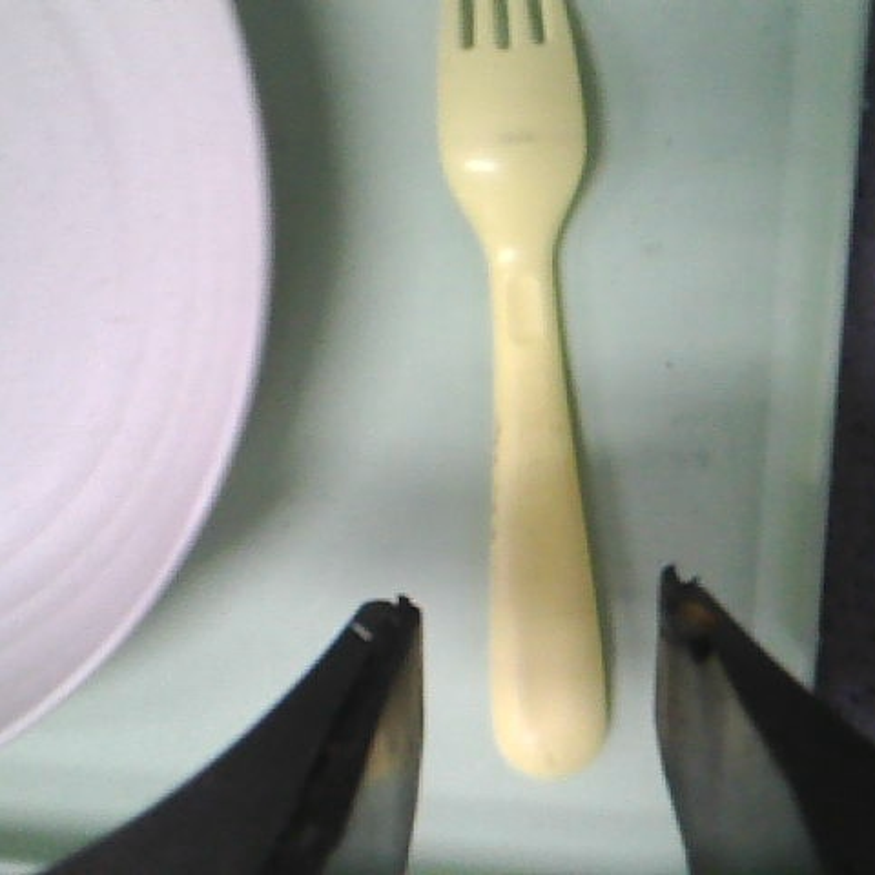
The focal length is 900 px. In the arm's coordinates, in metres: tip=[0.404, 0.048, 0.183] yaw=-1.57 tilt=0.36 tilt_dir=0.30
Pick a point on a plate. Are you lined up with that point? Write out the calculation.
Plate: at (104, 247)
Spot straight below the gripper: (569, 581)
Error right in the picture ≈ -0.088 m
Error up in the picture ≈ 0.066 m
Picture right, in the arm's axes = (cos(yaw), sin(yaw)) = (cos(-1.57), sin(-1.57)) = (0.001, -1.000)
Picture up, in the arm's axes = (-sin(yaw), cos(yaw)) = (1.000, 0.001)
Move = error right · picture right + error up · picture up = -0.088 · (0.001, -1.000) + 0.066 · (1.000, 0.001) = (0.066, 0.088) m
New position = tip + move = (0.404, 0.048) + (0.066, 0.088) = (0.470, 0.136) m
Length of the move = √(0.066² + 0.088²) = 0.110 m
Lined up (within 0.02 m)? 0.110 ≥ 0.02, so no
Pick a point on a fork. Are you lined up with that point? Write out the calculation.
Fork: at (513, 141)
Spot straight below the gripper: (569, 581)
Error right in the picture ≈ -0.007 m
Error up in the picture ≈ 0.080 m
Picture right, in the arm's axes = (cos(yaw), sin(yaw)) = (cos(-1.57), sin(-1.57)) = (0.001, -1.000)
Picture up, in the arm's axes = (-sin(yaw), cos(yaw)) = (1.000, 0.001)
Move = error right · picture right + error up · picture up = -0.007 · (0.001, -1.000) + 0.080 · (1.000, 0.001) = (0.080, 0.007) m
New position = tip + move = (0.404, 0.048) + (0.080, 0.007) = (0.484, 0.055) m
Length of the move = √(0.080² + 0.007²) = 0.080 m
Lined up (within 0.02 m)? 0.080 ≥ 0.02, so no
